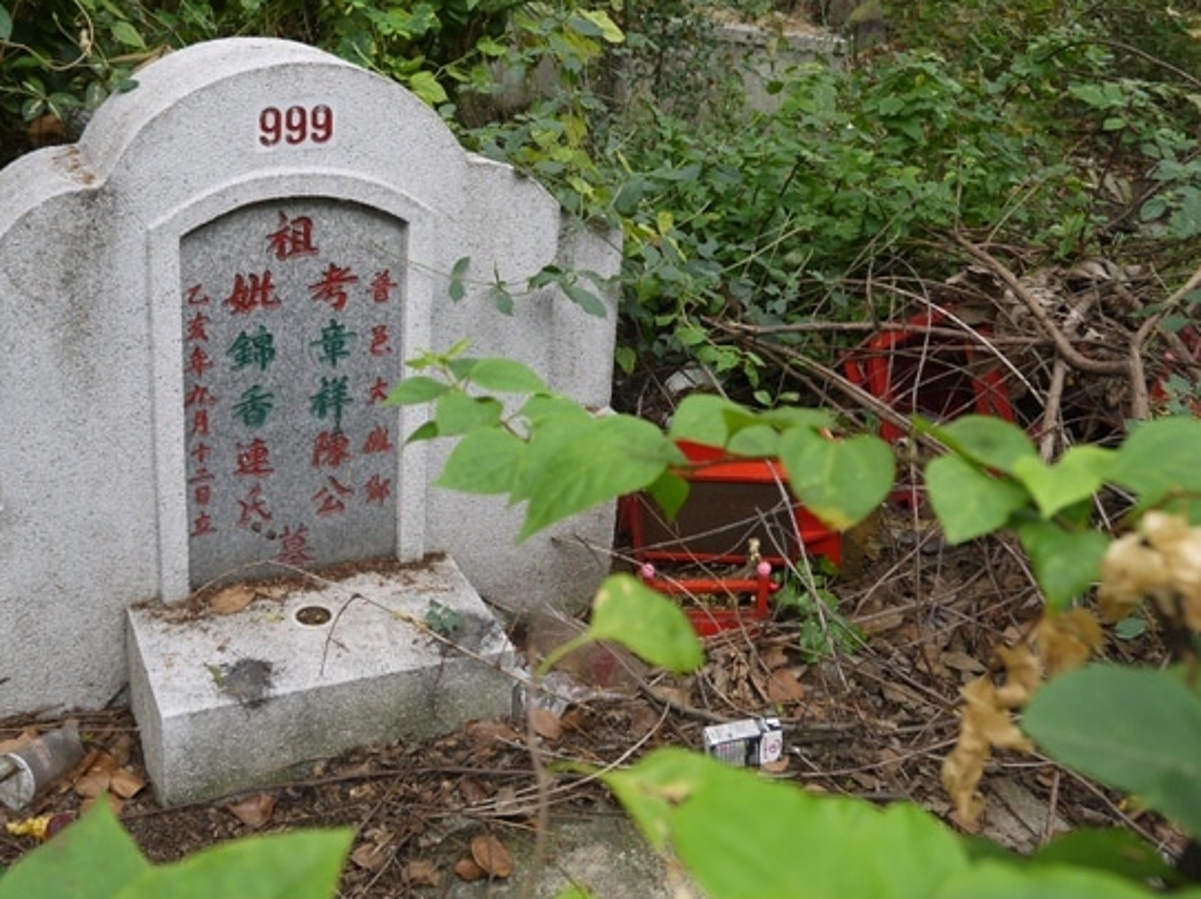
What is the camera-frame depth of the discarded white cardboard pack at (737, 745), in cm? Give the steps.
Opposite edges: (703, 748), (783, 738)
Physical size across the view ≈ 19.0 cm
Apparent size = √((783 - 703)² + (748 - 738)²) = 81 px
Focal length ≈ 1320 px
Distance = focal length · physical size / apparent size = 1320 · 19.0 / 81 = 309.6 cm
